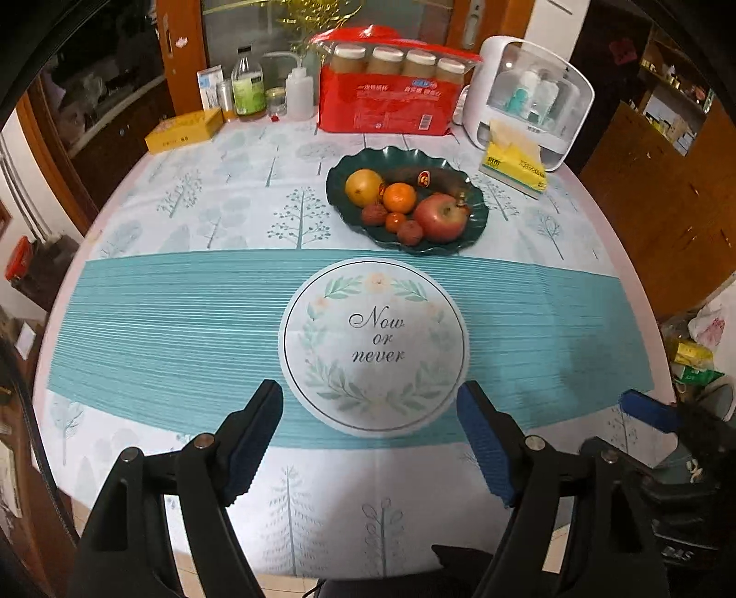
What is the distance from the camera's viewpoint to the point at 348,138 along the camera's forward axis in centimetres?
48.5

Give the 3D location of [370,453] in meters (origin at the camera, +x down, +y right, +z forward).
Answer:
(0.130, 0.004, 0.237)

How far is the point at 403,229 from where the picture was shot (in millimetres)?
324

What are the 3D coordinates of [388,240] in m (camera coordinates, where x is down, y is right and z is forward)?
(-0.085, 0.026, 0.328)

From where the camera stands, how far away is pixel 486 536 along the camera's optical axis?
198 mm

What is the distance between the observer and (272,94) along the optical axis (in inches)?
18.91

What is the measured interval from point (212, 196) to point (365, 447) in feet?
1.375

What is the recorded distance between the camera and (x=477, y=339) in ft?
0.991

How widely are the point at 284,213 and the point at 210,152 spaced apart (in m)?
0.289

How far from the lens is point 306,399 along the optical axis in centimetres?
25.6

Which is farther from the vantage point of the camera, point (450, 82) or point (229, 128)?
point (229, 128)

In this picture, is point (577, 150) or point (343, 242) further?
point (577, 150)

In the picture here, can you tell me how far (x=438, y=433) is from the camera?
0.250 m

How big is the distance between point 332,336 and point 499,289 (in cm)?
22.1

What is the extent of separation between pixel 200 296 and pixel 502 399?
0.362 meters

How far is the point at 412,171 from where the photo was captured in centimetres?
36.8

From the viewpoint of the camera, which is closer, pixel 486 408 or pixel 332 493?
pixel 486 408

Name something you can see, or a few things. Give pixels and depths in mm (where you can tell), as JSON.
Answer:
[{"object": "orange mandarin", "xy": [399, 197], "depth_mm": 347}, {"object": "yellow citrus", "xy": [363, 187], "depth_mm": 341}, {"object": "white storage case", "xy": [528, 92]}, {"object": "dark green scalloped plate", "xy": [478, 215], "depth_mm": 375}, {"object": "dark banana", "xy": [441, 180], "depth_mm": 338}, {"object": "tissue pack", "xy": [513, 161], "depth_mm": 424}]
